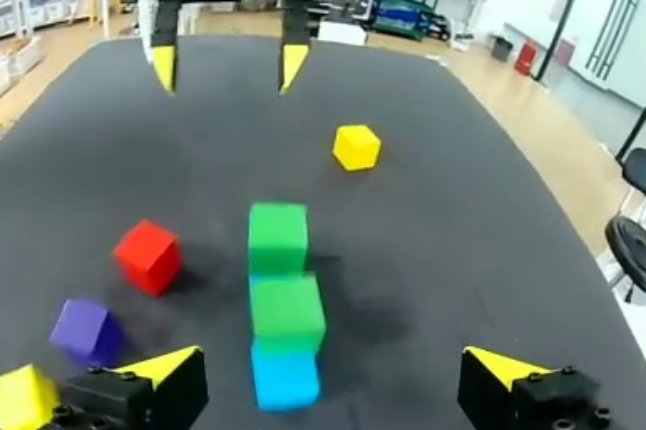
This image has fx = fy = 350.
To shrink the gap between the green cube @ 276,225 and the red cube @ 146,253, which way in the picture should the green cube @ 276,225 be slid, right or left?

Left

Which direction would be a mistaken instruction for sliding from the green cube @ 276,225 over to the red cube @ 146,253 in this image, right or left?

Right

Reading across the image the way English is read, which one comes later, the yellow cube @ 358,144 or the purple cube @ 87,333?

The yellow cube

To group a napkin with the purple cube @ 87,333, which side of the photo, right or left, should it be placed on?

Left

